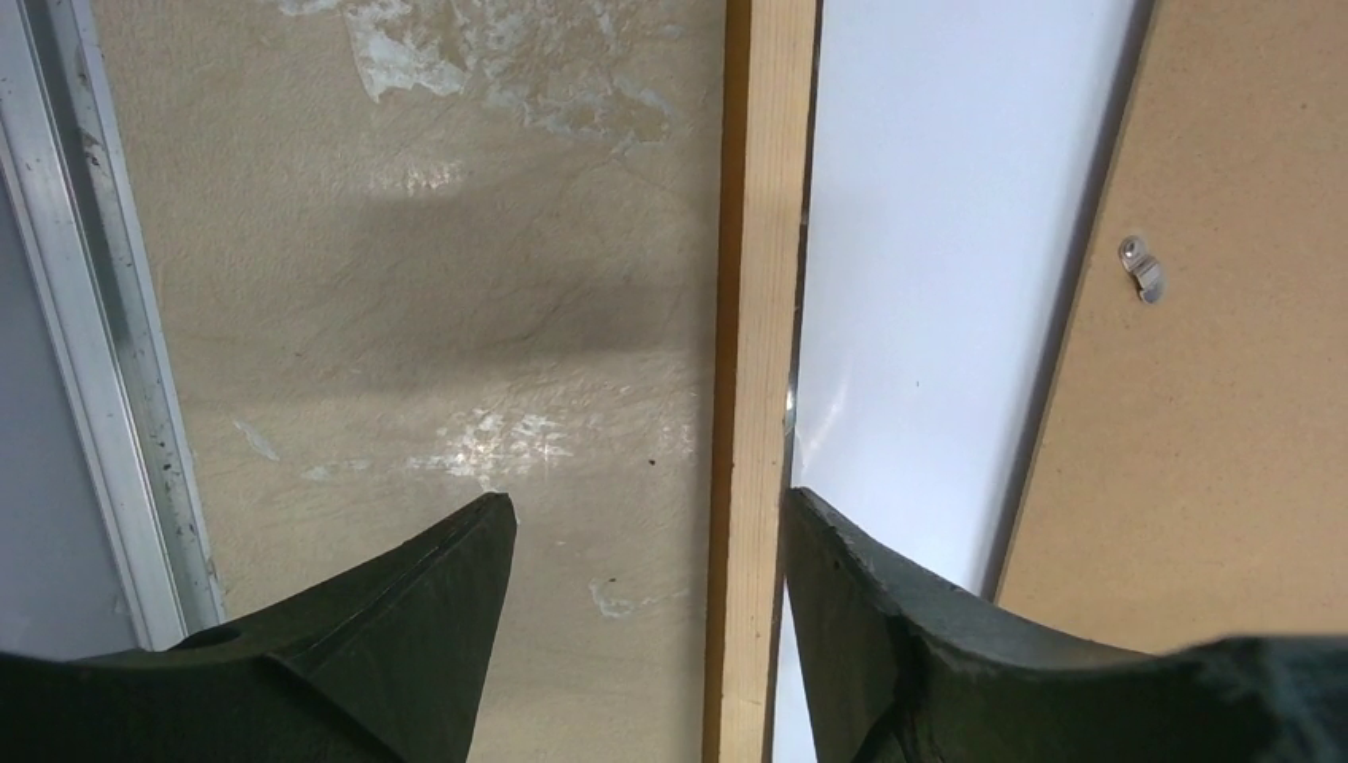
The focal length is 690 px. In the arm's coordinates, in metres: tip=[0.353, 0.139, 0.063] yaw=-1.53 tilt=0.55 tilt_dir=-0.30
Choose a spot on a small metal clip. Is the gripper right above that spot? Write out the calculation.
Small metal clip: pixel (1135, 255)
Where the gripper would land: (620, 423)
Offset right in the image: about 0.163 m
Offset up in the image: about 0.044 m
Image right, in the arm's axes = (cos(yaw), sin(yaw)) = (cos(-1.53), sin(-1.53)) = (0.041, -0.999)
Image up, in the arm's axes = (-sin(yaw), cos(yaw)) = (0.999, 0.041)
Move = offset right * image right + offset up * image up = 0.163 * (0.041, -0.999) + 0.044 * (0.999, 0.041) = (0.051, -0.161) m
Goal = tip + move = (0.353, 0.139) + (0.051, -0.161) = (0.404, -0.022) m
Length of the move = sqrt(0.051^2 + (-0.161)^2) = 0.169 m
Lined up (within 0.02 m)? 0.169 >= 0.02, so no
